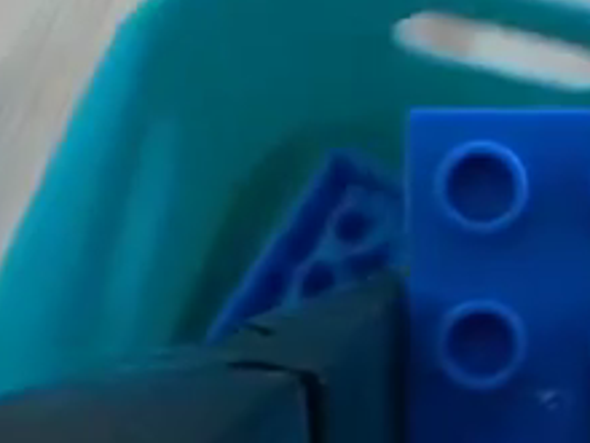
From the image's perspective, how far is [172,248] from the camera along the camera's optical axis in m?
0.197

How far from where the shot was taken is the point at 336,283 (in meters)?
0.202

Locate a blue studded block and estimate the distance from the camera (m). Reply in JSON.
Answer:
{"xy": [553, 320], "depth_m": 0.084}

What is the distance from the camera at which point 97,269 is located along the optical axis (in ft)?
0.573

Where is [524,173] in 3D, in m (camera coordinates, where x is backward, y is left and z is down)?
(-0.083, -0.022, -0.005)

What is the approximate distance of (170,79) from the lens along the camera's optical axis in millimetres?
177

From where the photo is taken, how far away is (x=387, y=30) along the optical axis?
178 millimetres

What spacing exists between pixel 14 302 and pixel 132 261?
3.3 cm

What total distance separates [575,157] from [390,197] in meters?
0.124

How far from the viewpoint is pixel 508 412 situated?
85 mm

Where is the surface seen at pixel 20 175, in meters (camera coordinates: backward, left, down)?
(-0.252, 0.072, -0.013)

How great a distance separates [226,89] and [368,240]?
4.7 centimetres

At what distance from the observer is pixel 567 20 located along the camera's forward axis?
161 millimetres

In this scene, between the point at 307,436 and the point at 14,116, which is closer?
the point at 307,436

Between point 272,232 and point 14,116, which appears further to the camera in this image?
point 14,116

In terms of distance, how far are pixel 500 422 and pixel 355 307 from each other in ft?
0.061

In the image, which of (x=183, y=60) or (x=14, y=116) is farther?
(x=14, y=116)

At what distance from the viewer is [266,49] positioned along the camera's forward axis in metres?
0.185
